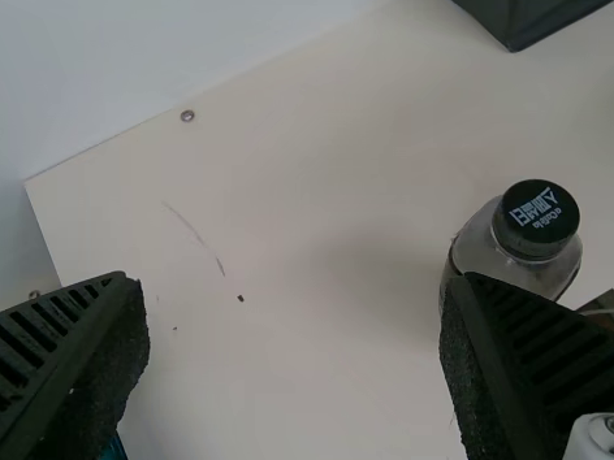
I'd like the distance from the camera to pixel column 526, row 9. 19.0 in
In this picture, how far from the camera is pixel column 337, row 306? 16.1 in
How far back from the lens is pixel column 589, row 99? 18.8 in
Is pixel column 141, row 256 less than 9 in out from the lens? nope
